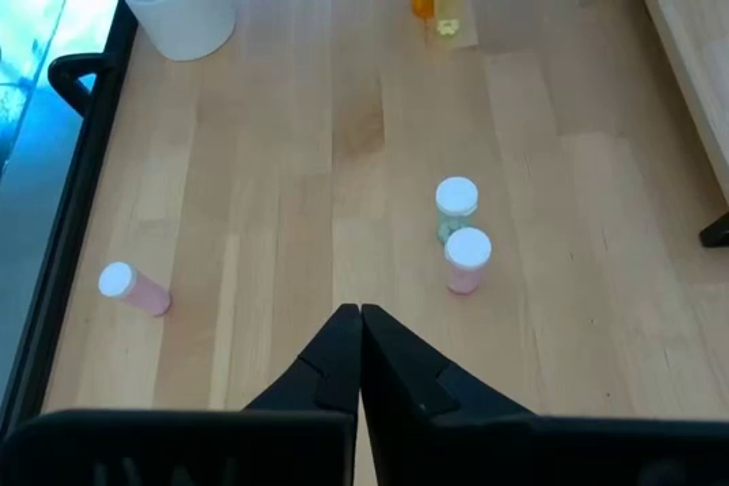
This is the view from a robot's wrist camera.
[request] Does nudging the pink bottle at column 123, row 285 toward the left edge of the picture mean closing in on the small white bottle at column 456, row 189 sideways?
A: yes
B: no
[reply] B
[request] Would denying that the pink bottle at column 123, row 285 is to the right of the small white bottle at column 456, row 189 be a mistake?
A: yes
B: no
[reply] B
